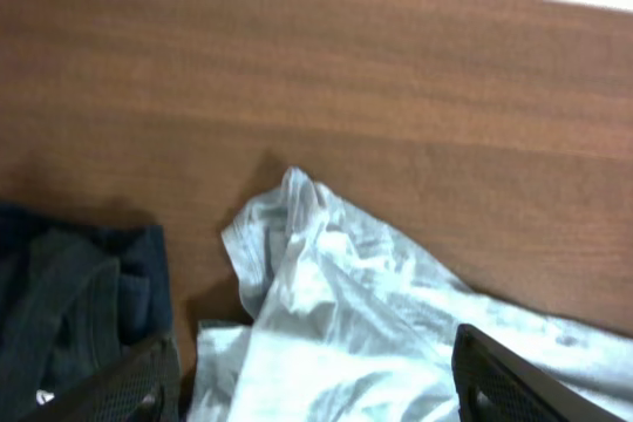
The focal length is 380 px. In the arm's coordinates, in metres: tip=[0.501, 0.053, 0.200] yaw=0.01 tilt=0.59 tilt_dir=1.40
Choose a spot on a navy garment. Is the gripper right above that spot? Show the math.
Navy garment: at (55, 285)
Going straight down, the gripper lands at: (286, 287)
Offset right in the image ≈ -0.131 m
Offset up in the image ≈ 0.005 m
Image right, in the arm's axes = (cos(yaw), sin(yaw)) = (cos(0.01), sin(0.01)) = (1.000, 0.010)
Image up, in the arm's axes = (-sin(yaw), cos(yaw)) = (-0.010, 1.000)
Move = offset right * image right + offset up * image up = -0.131 * (1.000, 0.010) + 0.005 * (-0.010, 1.000) = (-0.131, 0.004) m
New position = tip + move = (0.501, 0.053) + (-0.131, 0.004) = (0.370, 0.057) m
Distance to move = sqrt((-0.131)^2 + 0.004^2) = 0.131 m
Lined up (within 0.02 m)? 0.131 >= 0.02, so no
